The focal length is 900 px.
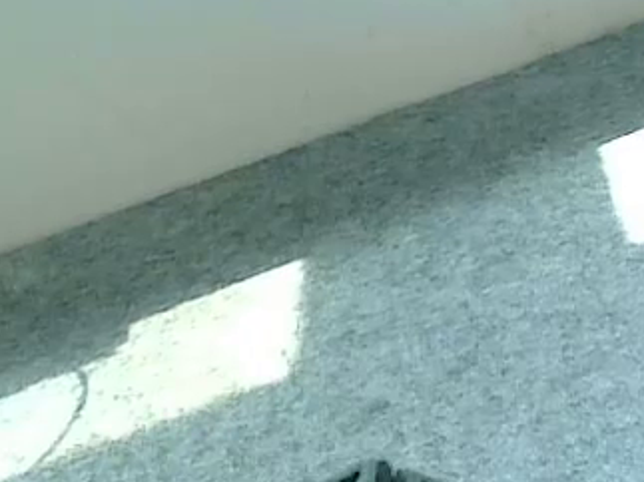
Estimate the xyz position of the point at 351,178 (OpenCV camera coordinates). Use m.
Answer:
(0.014, -0.030, 0.434)

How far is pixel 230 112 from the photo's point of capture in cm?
46.4

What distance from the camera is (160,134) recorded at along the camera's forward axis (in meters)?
0.461

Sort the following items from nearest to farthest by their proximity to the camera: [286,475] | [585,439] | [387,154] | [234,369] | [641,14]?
[585,439] < [286,475] < [234,369] < [387,154] < [641,14]

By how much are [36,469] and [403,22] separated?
0.271m

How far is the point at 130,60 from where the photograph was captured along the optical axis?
44.1cm

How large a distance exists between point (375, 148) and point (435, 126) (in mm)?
32

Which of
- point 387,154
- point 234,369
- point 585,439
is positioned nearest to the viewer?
point 585,439

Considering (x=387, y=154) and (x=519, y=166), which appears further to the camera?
(x=387, y=154)

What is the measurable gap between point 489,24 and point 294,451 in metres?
0.271

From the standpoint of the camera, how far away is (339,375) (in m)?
0.317

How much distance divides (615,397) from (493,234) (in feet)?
0.359

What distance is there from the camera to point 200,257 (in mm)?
413

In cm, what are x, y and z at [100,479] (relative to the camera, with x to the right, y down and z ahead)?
(-7.4, 8.0, 31.1)

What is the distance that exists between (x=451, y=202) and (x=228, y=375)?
4.93 inches

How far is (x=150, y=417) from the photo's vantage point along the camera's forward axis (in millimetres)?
331

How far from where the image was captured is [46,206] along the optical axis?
0.467m

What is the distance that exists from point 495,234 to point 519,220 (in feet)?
0.041

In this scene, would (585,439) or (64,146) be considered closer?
(585,439)

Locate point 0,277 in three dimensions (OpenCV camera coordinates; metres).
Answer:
(-0.149, 0.018, 0.452)

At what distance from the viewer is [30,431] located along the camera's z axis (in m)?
0.345

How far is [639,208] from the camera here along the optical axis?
1.140 ft

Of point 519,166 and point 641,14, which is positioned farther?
point 641,14
